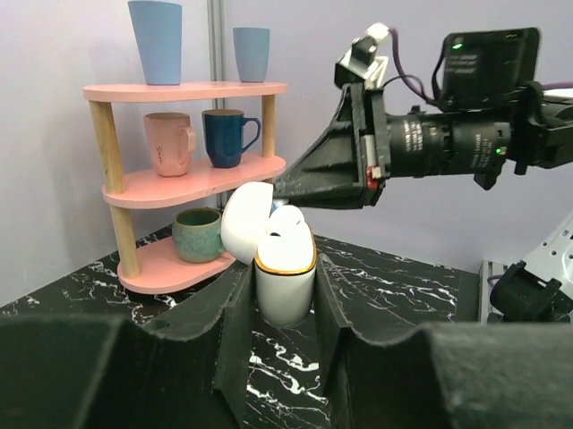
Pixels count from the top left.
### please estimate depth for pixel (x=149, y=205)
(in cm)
56.4 centimeters

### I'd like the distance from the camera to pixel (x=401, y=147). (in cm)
29.4 centimeters

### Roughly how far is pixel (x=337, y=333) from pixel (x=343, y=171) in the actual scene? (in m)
0.242 meters

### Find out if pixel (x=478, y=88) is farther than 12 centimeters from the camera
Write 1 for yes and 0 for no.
1

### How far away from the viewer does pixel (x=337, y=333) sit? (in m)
0.071 meters

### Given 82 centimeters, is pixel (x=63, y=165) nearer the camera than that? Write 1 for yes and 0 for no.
1

